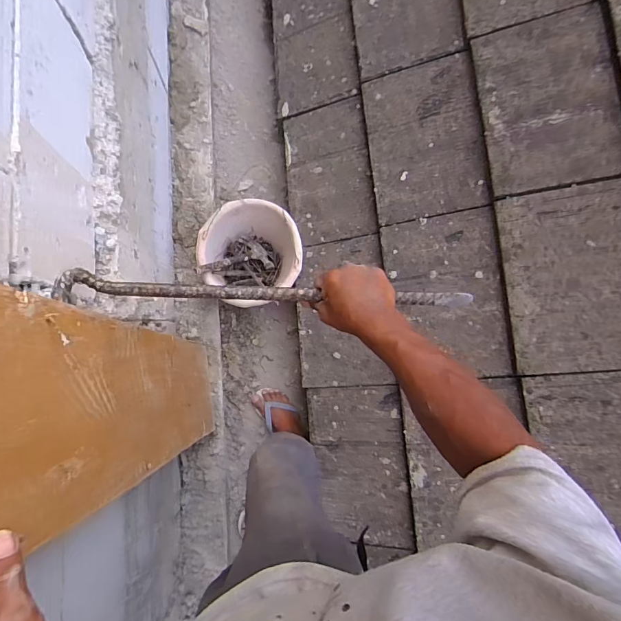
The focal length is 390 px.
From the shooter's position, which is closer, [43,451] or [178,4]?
[43,451]

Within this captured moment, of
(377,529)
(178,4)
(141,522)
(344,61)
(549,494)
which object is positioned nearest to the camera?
(549,494)

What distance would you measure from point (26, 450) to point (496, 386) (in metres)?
0.845

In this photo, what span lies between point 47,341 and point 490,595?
43.8 centimetres

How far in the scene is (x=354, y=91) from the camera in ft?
3.488

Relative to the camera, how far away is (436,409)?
384 millimetres

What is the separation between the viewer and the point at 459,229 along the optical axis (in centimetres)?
92.1

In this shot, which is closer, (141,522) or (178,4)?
(141,522)

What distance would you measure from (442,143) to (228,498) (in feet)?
3.783

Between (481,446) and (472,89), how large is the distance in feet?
2.935

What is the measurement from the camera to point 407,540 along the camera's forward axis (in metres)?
0.927

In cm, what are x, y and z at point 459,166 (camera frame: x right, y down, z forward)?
(35.5, -34.2, 92.6)

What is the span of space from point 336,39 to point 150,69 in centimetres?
51.1

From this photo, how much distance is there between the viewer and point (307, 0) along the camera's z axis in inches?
45.09

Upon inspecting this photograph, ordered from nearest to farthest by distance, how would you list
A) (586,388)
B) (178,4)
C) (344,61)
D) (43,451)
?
(43,451) → (586,388) → (344,61) → (178,4)

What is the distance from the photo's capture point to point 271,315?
1.248m

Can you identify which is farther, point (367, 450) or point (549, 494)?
point (367, 450)

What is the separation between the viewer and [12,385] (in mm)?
337

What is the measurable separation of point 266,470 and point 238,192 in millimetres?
905

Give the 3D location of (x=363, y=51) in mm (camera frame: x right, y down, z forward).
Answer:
(138, -679, 1026)

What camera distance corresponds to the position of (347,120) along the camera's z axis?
1067 millimetres

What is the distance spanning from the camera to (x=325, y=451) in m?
1.027

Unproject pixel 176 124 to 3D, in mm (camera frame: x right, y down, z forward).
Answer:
(-417, -576, 1199)
